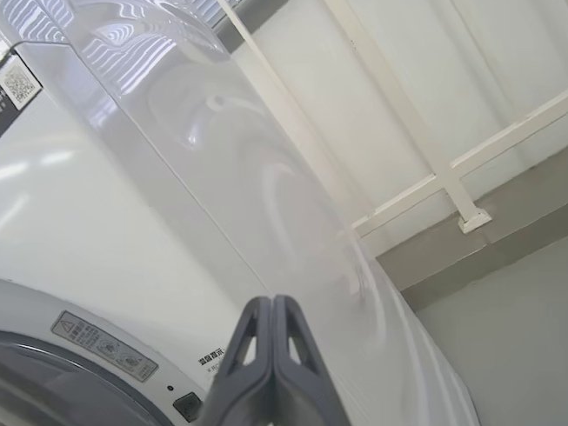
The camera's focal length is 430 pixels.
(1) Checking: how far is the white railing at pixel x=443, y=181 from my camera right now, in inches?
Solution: 38.8 in
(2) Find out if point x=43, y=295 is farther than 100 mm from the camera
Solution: Yes
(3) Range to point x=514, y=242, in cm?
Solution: 95.2 cm
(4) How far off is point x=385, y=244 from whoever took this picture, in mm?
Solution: 1163 mm
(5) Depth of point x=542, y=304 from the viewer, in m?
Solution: 0.809 m
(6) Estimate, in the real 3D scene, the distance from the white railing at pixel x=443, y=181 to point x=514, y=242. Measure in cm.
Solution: 20.0 cm
